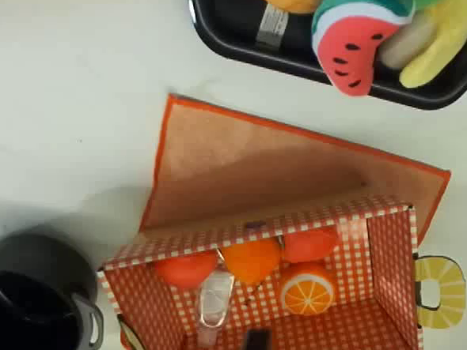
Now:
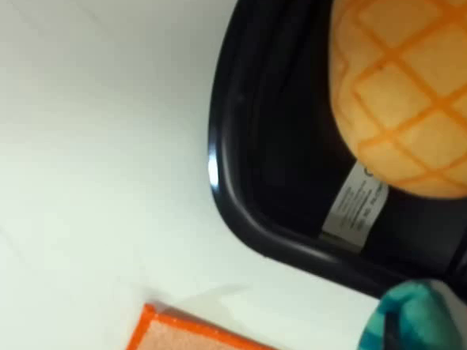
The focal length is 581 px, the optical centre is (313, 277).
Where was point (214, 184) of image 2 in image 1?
[194, 20]
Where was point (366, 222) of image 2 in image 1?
[279, 32]
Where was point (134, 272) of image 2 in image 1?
[159, 77]
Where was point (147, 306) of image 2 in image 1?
[169, 96]
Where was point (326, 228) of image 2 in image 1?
[258, 38]
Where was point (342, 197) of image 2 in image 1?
[265, 20]
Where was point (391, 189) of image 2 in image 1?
[287, 12]
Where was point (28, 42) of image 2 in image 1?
out of view
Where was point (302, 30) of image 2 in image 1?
out of view
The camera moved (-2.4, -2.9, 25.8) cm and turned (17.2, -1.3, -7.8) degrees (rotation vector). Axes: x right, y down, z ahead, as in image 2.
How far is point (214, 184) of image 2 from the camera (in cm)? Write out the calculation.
In image 1: (194, 20)
Lens distortion: small
With the camera's turn undone = (194, 20) rotated by (-17.2, 1.3, 7.8) degrees = (238, 198)
Parallax in x = 238 - 214 = 24 px
Pixels from centre = 238 - 313 = -75 px
Depth = (focal length × move right - pixels from centre × move ahead) / parallax = (581 × (-2.4) - (-75) × 25.8) / 24 = (-1394.4 - (-1935)) / 24 = 540.6 / 24 = 22.5 cm
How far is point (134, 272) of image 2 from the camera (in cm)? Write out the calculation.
In image 1: (159, 77)
Lens distortion: small
With the camera's turn undone = (159, 77) rotated by (-17.2, 1.3, 7.8) degrees = (197, 242)
Parallax in x = 197 - 134 = 63 px
Pixels from centre = 197 - 313 = -116 px
Depth = (focal length × move right - pixels from centre × move ahead) / parallax = (581 × (-2.4) - (-116) × 25.8) / 63 = (-1394.4 - (-2992.8)) / 63 = 1598.4 / 63 = 25.4 cm
